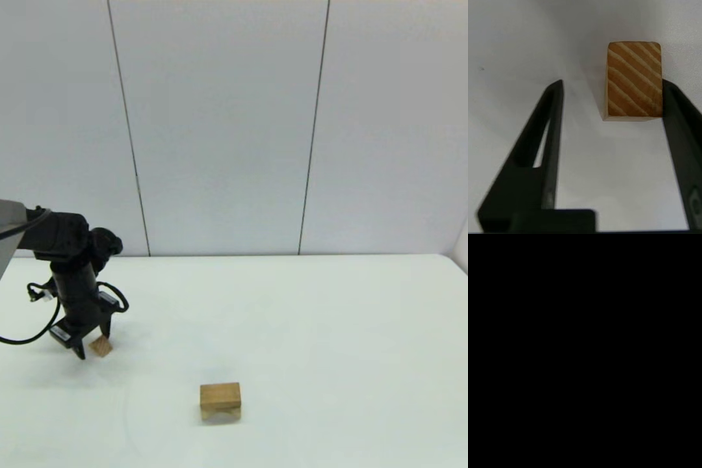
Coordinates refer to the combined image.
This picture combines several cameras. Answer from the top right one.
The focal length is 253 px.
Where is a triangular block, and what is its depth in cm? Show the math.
Pixel: (634, 79)
Endpoints: (605, 80), (662, 81)
Span in the image = √((662 − 605)² + (81 − 80)²) = 57 px
Physical span ≈ 2.6 cm
Depth = focal length × physical span ÷ span in the image = 253 × 2.6 ÷ 57 = 11.5 cm
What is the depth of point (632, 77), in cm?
11.5
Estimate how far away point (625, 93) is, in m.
0.12
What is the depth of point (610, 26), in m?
0.11
